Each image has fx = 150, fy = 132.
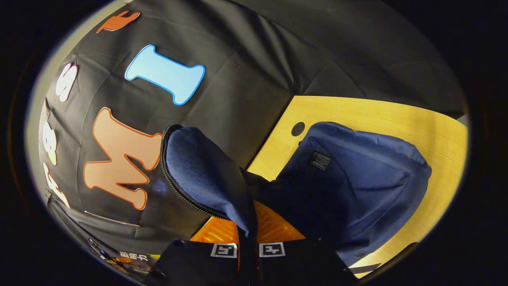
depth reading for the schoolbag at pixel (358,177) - 0.190 m.
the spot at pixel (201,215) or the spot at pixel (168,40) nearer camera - The spot at pixel (168,40).
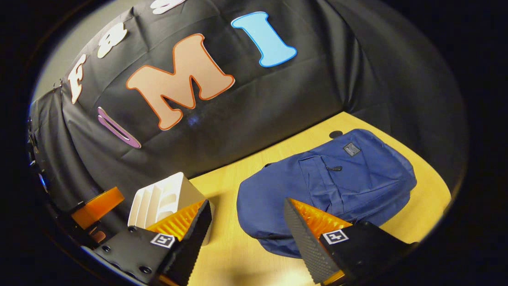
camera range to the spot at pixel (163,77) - 0.448 m.
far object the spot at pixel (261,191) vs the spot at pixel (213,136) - The spot at pixel (213,136).
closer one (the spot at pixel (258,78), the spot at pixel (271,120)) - The spot at pixel (258,78).
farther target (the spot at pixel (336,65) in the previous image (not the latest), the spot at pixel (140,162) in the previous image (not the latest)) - The spot at pixel (336,65) in the previous image (not the latest).
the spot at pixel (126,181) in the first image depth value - 0.386 m.
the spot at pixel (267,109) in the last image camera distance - 0.631 m.
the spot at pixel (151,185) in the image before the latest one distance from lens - 0.450 m.
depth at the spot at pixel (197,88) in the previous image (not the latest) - 0.480 m.
